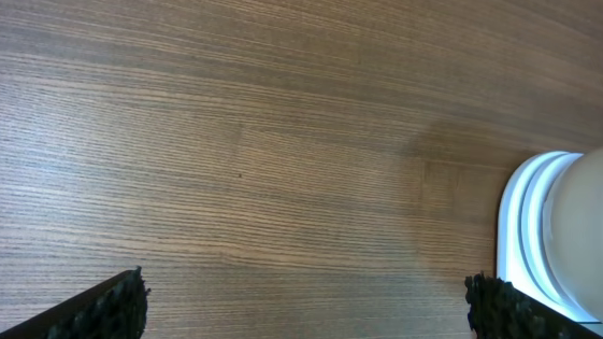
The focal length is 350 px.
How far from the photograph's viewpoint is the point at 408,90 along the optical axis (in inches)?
12.08

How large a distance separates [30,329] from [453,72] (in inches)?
13.59

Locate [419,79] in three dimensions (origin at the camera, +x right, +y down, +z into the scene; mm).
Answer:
(107, -82, 312)

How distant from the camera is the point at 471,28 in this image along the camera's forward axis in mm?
336

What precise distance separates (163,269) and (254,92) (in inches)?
5.52

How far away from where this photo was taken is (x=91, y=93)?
23.4 centimetres

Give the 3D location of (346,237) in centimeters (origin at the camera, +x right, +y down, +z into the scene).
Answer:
(3.6, 5.4, 27.6)

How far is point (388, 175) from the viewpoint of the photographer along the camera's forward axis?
0.292 metres

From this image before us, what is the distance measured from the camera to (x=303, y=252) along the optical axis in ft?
0.867

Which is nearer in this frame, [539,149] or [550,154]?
[550,154]

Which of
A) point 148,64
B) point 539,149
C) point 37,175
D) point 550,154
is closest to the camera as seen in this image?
point 37,175

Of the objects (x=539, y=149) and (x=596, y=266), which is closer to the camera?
(x=596, y=266)

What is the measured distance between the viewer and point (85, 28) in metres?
0.236

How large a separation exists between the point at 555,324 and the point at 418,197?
0.239m

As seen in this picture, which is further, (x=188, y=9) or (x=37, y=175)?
(x=188, y=9)

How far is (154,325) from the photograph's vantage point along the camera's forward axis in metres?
0.230

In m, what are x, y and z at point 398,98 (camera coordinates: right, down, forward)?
(0.085, -0.062, 0.303)

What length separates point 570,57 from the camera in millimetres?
377

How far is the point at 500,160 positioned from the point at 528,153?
0.040 m

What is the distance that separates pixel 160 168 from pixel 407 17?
24.9cm

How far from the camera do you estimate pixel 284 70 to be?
274mm

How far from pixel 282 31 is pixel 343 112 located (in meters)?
0.080

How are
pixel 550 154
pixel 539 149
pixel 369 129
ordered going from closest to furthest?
pixel 369 129 → pixel 550 154 → pixel 539 149
